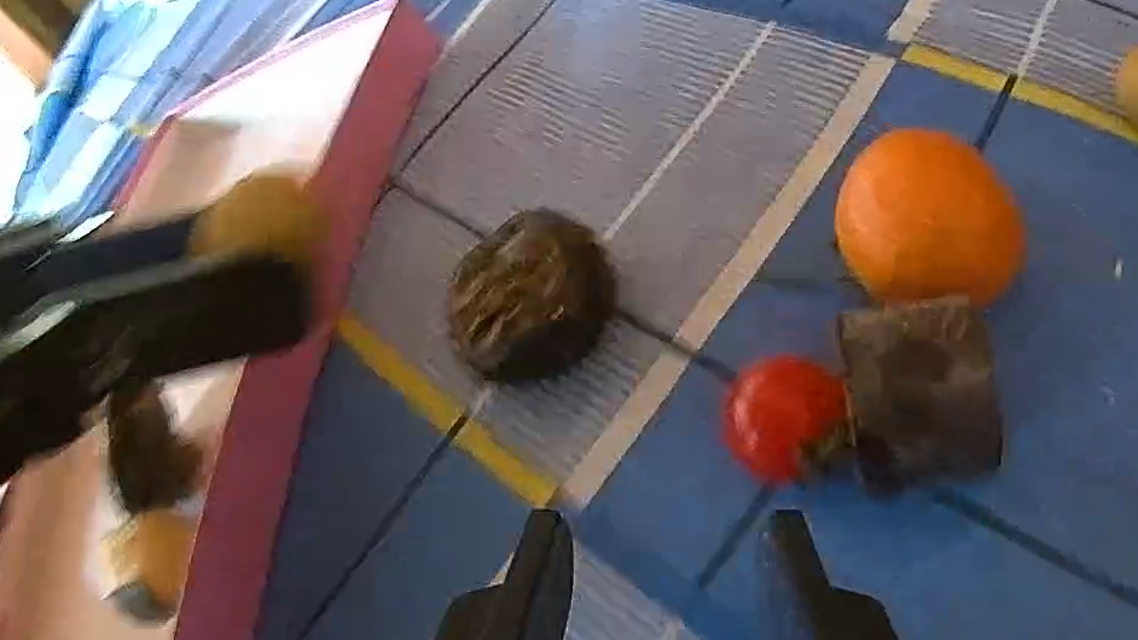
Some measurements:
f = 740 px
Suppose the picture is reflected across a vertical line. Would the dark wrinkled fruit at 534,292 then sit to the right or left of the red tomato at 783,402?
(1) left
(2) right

(2) right

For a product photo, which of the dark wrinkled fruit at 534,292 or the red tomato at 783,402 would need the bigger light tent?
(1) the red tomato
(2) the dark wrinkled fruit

(2) the dark wrinkled fruit

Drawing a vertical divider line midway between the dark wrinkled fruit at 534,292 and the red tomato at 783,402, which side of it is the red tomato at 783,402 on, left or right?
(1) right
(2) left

(1) right

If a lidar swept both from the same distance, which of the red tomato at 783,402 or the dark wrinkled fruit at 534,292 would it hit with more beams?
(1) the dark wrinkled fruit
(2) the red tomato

(1) the dark wrinkled fruit

